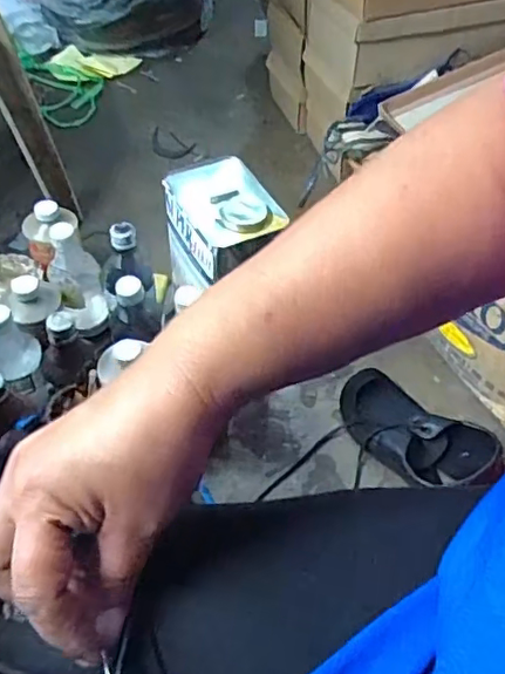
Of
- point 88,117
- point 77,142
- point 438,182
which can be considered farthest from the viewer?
point 88,117

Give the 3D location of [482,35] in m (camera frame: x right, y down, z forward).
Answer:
(0.364, -0.478, 1.018)

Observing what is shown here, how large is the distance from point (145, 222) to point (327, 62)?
39.8cm

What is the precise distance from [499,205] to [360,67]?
0.818m

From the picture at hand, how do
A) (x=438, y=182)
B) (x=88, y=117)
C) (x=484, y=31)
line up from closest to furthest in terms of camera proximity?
(x=438, y=182), (x=484, y=31), (x=88, y=117)

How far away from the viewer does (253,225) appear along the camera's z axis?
2.564ft

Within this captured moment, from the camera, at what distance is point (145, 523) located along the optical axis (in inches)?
10.86

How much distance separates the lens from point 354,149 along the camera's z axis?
1000mm

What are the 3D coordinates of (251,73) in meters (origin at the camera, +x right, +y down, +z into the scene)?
(-0.002, -0.551, 1.354)

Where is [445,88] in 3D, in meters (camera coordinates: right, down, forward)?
(0.312, -0.402, 1.041)

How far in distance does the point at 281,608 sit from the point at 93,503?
10.2 centimetres

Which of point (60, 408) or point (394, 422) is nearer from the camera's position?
point (60, 408)

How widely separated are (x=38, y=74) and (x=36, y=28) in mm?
140

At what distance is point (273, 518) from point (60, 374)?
1.574 ft

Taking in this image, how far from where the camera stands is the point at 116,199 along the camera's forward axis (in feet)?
3.608

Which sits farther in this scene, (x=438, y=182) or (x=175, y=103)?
(x=175, y=103)

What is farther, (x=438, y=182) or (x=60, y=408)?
(x=60, y=408)

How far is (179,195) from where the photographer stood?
0.802m

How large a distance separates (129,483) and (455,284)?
0.526 ft

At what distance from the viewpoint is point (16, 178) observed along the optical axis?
45.90 inches

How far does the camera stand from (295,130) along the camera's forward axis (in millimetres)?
1246

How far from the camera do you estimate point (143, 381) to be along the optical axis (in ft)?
0.932

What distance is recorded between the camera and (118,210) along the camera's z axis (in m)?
1.095
